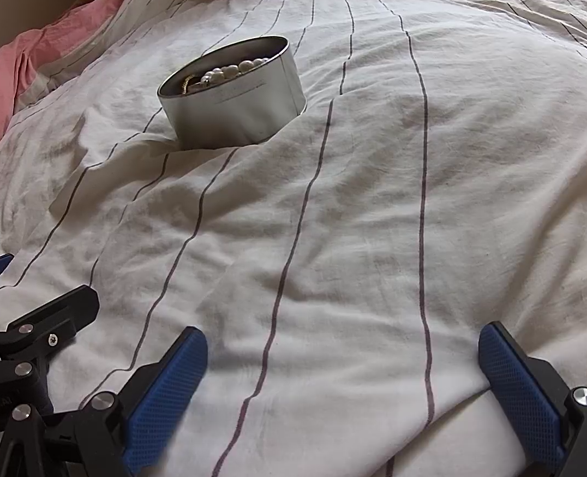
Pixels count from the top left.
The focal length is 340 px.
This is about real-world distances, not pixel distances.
The straight-line distance between the point at <478, 42> and the point at <528, 63> is 6 cm.
The point at <294, 75> is more remote from the camera than the point at <195, 198> by 4 cm.
Checking the point at <371, 7> against the point at <528, 63>, the farther from the camera turns out to be the point at <371, 7>.
Taking the point at <271, 312> as the reference, the point at <478, 42> is farther away by 11 cm.
The point at <119, 97> appears at a camera distance of 27 cm.
The distance separating the point at <271, 312> and the point at <119, 97> is roughly 27 cm.
